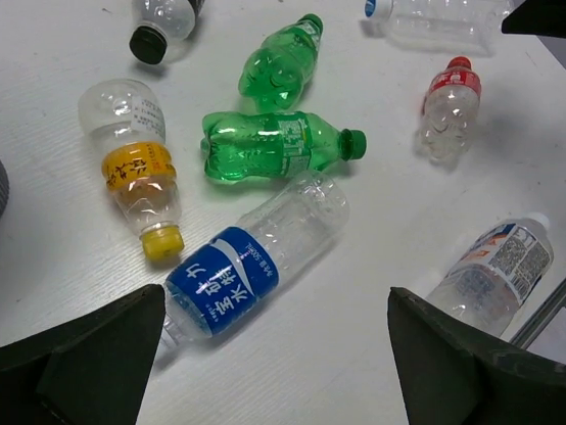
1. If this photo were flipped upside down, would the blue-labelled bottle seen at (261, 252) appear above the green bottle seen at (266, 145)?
Yes.
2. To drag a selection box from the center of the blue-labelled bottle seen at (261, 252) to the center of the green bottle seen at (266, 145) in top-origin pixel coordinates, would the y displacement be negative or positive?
Negative.
